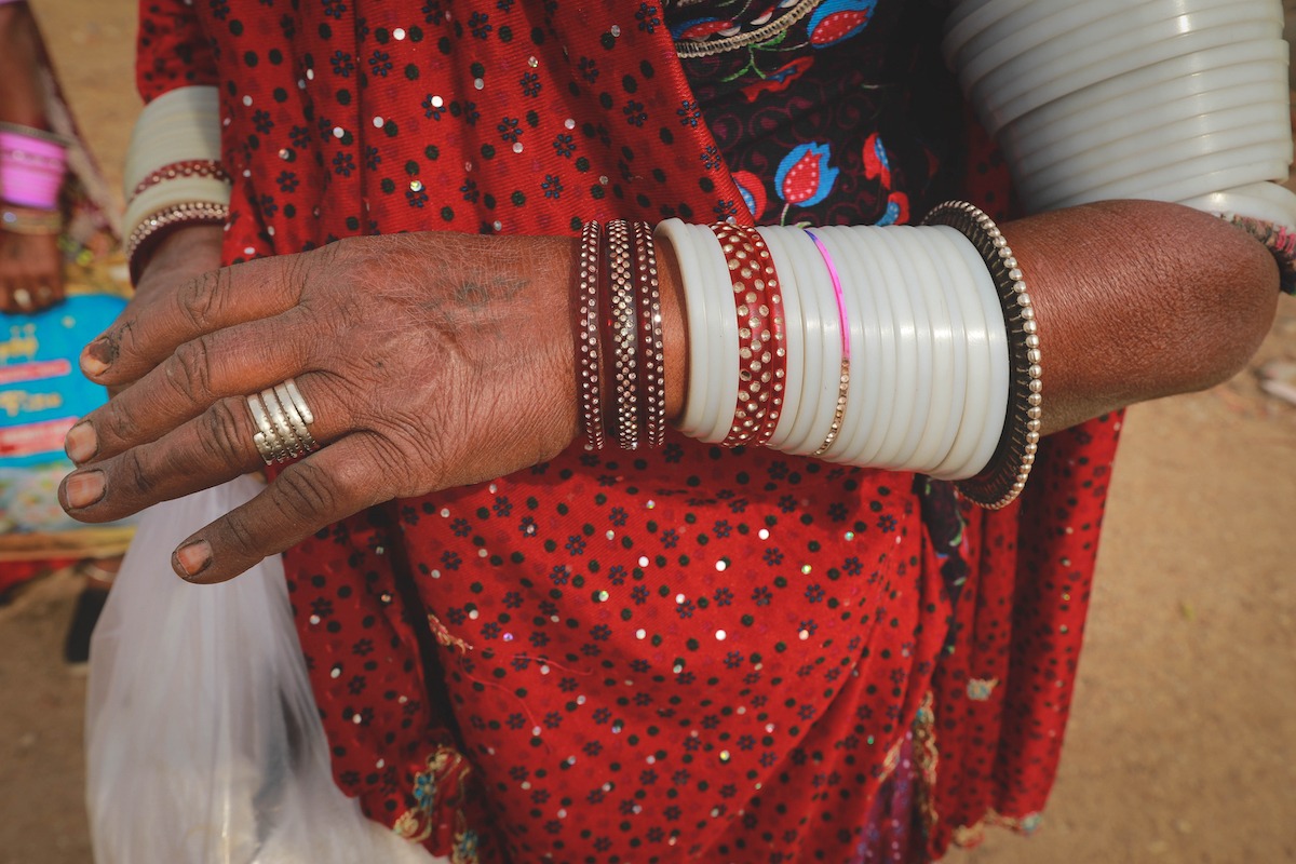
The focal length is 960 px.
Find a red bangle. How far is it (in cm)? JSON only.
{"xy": [590, 336], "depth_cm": 26.1}
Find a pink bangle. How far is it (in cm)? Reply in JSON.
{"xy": [845, 349], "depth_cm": 26.8}
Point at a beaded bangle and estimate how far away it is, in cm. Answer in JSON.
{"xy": [1022, 359], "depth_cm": 27.3}
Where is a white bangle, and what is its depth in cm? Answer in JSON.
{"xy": [997, 358], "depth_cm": 27.3}
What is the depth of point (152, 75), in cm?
39.2
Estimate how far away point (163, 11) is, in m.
0.375
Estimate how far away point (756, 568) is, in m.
0.348
